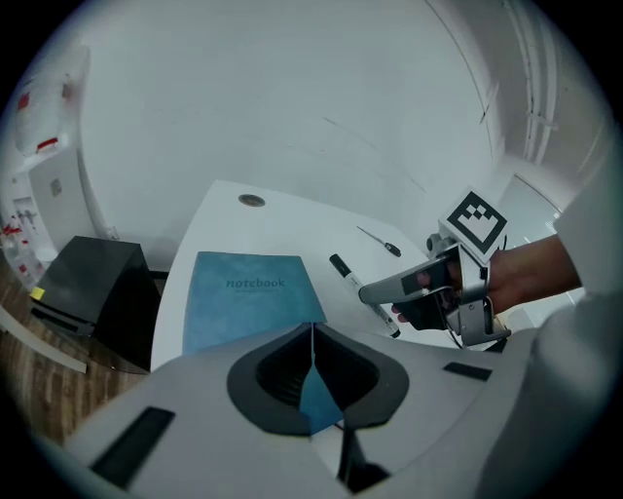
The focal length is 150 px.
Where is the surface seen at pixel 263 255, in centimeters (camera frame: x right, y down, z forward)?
(-7.1, 0.8, 20.7)

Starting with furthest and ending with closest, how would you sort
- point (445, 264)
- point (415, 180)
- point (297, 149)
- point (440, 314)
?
1. point (415, 180)
2. point (297, 149)
3. point (440, 314)
4. point (445, 264)

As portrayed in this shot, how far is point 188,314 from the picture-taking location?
0.108m

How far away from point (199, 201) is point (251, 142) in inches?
13.41

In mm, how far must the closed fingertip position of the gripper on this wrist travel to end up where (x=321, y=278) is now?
129

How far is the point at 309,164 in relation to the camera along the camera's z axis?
61.3 cm

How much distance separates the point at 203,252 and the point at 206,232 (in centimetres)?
6.1

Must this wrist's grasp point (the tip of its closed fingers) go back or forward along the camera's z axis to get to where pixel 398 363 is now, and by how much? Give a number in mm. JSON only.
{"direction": "back", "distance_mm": 59}

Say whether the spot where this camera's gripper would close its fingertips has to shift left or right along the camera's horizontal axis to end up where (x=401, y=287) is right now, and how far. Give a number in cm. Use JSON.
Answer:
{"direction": "right", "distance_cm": 8.7}

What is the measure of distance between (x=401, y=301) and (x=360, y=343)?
9.6 centimetres

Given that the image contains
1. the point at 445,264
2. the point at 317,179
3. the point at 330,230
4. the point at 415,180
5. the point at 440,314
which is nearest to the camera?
the point at 445,264

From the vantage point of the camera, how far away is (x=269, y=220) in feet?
1.012

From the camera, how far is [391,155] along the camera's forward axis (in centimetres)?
69.0

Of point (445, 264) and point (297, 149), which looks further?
point (297, 149)

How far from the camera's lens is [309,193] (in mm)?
707

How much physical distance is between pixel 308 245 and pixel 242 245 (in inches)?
4.94

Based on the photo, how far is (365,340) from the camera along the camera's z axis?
77 millimetres

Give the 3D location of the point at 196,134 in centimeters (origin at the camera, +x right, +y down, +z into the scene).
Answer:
(-43.5, -43.4, 37.9)

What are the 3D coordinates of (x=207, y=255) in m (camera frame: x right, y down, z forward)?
(-0.134, 0.007, 0.167)

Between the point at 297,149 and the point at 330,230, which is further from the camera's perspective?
the point at 297,149

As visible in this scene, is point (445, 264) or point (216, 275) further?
point (216, 275)

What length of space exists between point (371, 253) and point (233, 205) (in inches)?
14.44

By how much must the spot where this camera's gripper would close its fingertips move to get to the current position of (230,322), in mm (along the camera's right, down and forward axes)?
(-86, 15, 12)

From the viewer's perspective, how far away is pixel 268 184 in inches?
24.15

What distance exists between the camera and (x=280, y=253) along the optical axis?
244 millimetres

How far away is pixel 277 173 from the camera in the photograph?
0.597m

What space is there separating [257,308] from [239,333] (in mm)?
32
